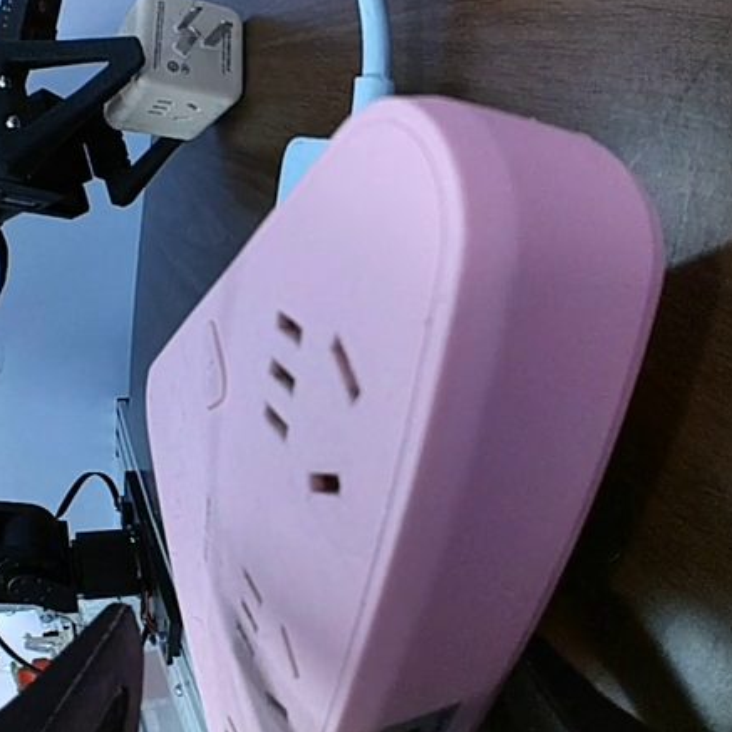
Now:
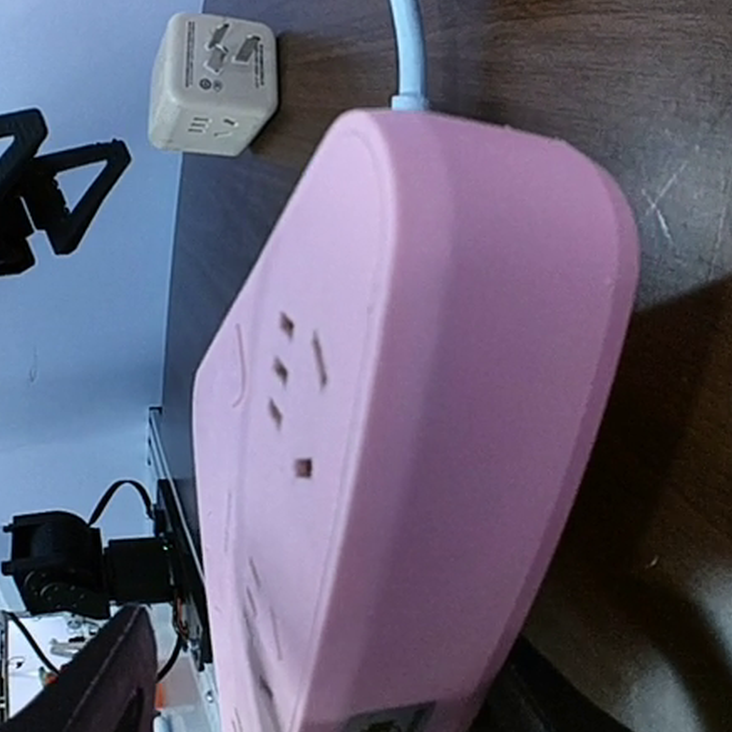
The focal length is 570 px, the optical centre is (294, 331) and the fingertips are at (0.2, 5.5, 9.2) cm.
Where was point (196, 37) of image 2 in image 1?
[166, 18]
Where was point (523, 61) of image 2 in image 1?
[484, 41]
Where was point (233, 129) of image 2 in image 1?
[194, 114]
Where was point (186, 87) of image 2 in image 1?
[154, 69]
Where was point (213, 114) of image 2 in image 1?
[177, 98]
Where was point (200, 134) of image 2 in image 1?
[159, 117]
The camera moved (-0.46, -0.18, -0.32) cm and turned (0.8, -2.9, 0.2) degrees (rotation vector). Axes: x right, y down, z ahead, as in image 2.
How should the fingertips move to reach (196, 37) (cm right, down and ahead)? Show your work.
Match in image 1: (166, 18)
Lens distortion: too large to triangulate
Depth ≈ 24.9 cm
Right of the camera ≈ -4.8 cm
Down from the camera ≈ -14.3 cm
From the fingertips = (right, down, depth) − fingertips = (-4.8, -14.3, 24.9) − (0.2, 5.5, 9.2) = (-5.0, -19.8, 15.7) cm
Between the fingers? no
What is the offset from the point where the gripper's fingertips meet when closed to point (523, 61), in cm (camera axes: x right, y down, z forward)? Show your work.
Match in image 1: (484, 41)
Lens distortion: large, but it has little effect on this depth
Without the rotation = (484, 41) rotated by (-0.8, 2.9, -0.2) degrees = (514, 45)
Disparity in y = 45 − 61 = -16 px
Pixels from centre = 45 − 331 = -286 px
Depth = (focal length × move down − pixels from centre × move ahead) / disparity = (570 × (-0.18) − (-286) × (-0.32)) / (-16) = (-102.6 − 91.52) / (-16) = -194.12 / (-16) = 12.1 cm
Right of the camera ≈ 5.6 cm
Down from the camera ≈ -6.6 cm
From the fingertips = (right, down, depth) − fingertips = (5.6, -6.6, 12.1) − (0.2, 5.5, 9.2) = (5.4, -12.1, 2.9) cm
Between the fingers? no
